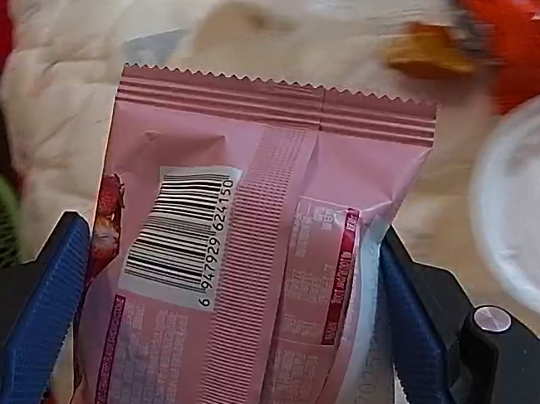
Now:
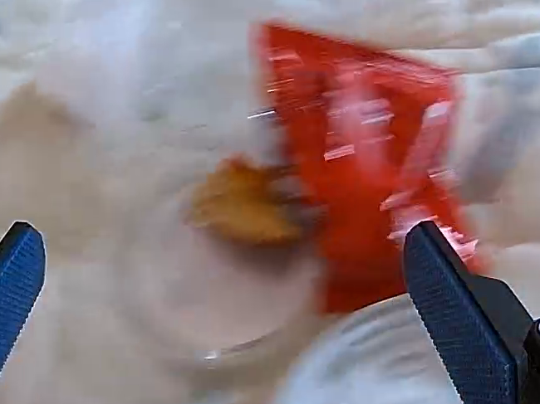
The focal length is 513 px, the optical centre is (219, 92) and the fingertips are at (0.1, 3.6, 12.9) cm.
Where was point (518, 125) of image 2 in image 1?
out of view
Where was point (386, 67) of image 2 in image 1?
out of view
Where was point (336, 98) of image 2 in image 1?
out of view
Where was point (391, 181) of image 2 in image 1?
[534, 10]
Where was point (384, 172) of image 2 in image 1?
[527, 4]
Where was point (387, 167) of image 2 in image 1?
[529, 1]
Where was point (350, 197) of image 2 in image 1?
[507, 18]
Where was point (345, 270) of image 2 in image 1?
[511, 73]
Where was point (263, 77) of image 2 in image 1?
out of view
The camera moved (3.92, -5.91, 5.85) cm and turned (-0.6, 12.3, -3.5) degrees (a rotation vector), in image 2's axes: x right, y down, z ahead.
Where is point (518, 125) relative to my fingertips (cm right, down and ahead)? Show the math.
Same point in image 1: out of view, so can't triangulate
Estimated depth ≈ 17.5 cm
Right of the camera ≈ 11.6 cm
Down from the camera ≈ 1.3 cm
Offset = (right, down, depth) − fingertips = (11.6, 1.3, 17.5) − (0.1, 3.6, 12.9) = (11.5, -2.3, 4.6) cm
Would the fingertips close on that exact spot? no
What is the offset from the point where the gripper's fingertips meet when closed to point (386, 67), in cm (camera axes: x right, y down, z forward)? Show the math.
Same point in image 1: out of view, so can't triangulate
Estimated depth ≈ 18.4 cm
Right of the camera ≈ 6.2 cm
Down from the camera ≈ -0.9 cm
Offset = (right, down, depth) − fingertips = (6.2, -0.9, 18.4) − (0.1, 3.6, 12.9) = (6.1, -4.5, 5.5) cm
Would the fingertips close on that exact spot? no
